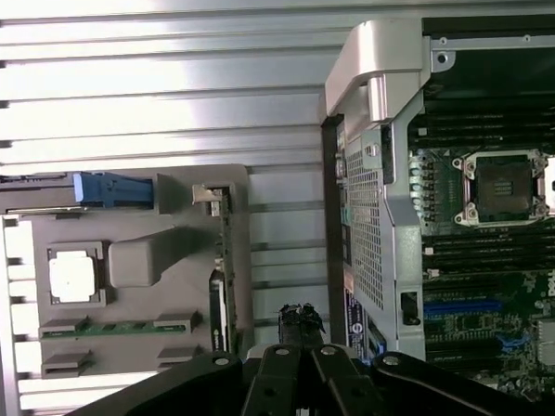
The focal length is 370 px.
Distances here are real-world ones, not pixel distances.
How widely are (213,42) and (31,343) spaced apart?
36.3 centimetres

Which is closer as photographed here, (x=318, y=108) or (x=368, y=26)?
(x=368, y=26)

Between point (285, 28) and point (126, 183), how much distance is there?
22.5cm

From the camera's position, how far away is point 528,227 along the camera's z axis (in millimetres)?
363

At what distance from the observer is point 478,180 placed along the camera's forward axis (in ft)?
1.18

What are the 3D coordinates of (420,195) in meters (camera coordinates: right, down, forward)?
(0.143, -0.012, 0.361)

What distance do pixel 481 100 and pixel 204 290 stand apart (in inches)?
13.23

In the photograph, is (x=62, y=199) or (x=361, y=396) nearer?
(x=361, y=396)

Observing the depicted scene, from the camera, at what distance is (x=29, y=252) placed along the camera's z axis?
374 millimetres

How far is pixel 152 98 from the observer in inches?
14.70

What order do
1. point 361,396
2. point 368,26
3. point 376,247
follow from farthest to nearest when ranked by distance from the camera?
point 376,247
point 368,26
point 361,396

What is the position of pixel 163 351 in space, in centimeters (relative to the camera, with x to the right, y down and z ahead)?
(-11.4, 14.4, 36.3)

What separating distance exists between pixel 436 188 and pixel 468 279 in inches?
3.82

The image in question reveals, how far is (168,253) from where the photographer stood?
285 millimetres

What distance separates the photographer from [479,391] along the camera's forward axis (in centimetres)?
8.7

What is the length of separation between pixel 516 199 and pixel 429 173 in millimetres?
93

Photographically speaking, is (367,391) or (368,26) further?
(368,26)

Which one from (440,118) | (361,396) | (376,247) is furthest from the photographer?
(440,118)

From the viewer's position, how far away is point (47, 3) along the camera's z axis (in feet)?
1.22

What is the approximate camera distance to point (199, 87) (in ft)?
1.22

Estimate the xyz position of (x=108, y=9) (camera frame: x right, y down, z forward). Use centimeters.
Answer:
(-17.2, -20.1, 37.2)

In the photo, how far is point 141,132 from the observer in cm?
37.4

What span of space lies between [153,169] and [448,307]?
329 mm
